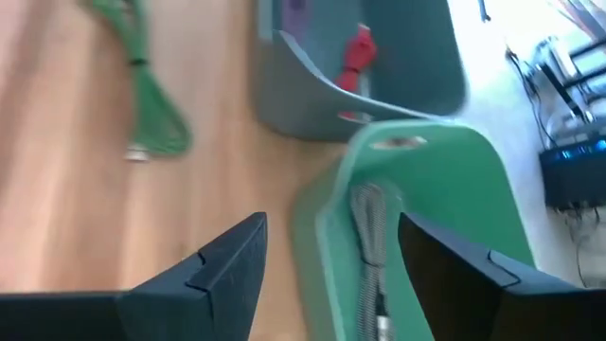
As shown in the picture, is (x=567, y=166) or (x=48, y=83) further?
(x=567, y=166)

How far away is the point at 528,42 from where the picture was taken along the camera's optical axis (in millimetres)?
2876

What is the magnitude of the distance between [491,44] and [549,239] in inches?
61.69

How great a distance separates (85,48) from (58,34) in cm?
2.0

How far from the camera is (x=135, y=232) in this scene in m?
0.230

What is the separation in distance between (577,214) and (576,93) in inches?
45.48

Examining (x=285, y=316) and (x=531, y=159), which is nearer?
(x=285, y=316)

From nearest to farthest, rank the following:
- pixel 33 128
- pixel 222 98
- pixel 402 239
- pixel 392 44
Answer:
1. pixel 402 239
2. pixel 33 128
3. pixel 222 98
4. pixel 392 44

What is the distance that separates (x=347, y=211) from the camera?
318 mm

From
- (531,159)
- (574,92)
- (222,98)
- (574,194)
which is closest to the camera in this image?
(222,98)

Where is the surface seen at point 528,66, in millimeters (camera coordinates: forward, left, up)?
(2726, -1981, 942)

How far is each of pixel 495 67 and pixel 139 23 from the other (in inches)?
110.53

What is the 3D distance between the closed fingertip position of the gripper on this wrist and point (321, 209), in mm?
105

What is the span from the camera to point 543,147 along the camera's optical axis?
2.461 meters

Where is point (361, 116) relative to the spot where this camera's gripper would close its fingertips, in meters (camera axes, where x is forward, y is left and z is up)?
(0.130, -0.031, 0.062)

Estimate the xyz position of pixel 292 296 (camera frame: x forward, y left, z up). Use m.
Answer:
(0.277, 0.014, -0.112)

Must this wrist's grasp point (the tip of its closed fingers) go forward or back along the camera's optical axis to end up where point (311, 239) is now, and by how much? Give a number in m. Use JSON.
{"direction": "forward", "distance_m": 0.130}

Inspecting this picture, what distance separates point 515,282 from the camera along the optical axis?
60mm

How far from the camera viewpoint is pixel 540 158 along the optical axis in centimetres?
236.1

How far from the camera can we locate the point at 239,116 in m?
0.296

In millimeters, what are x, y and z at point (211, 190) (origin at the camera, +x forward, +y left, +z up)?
(265, 83, -17)

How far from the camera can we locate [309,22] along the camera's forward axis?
36.7cm

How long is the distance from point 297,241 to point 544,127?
3.051 meters

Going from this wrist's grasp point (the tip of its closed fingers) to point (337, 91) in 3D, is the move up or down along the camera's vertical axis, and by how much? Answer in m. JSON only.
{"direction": "up", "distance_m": 0.072}

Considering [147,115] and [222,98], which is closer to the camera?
[147,115]

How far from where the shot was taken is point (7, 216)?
0.646 ft

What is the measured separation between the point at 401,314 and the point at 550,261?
2368 millimetres
